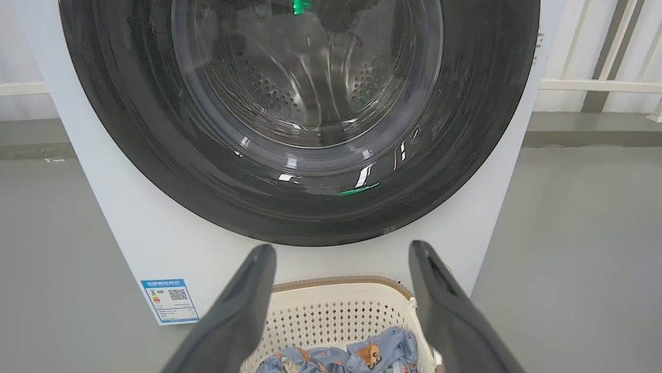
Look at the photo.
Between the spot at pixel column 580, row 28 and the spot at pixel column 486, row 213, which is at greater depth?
the spot at pixel column 580, row 28
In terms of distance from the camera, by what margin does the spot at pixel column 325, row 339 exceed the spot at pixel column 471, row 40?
220mm
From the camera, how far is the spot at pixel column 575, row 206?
889mm
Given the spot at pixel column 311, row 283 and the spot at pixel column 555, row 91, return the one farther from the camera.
the spot at pixel column 555, row 91
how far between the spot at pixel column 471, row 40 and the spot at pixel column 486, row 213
273mm
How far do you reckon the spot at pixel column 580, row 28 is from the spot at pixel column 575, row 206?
720mm
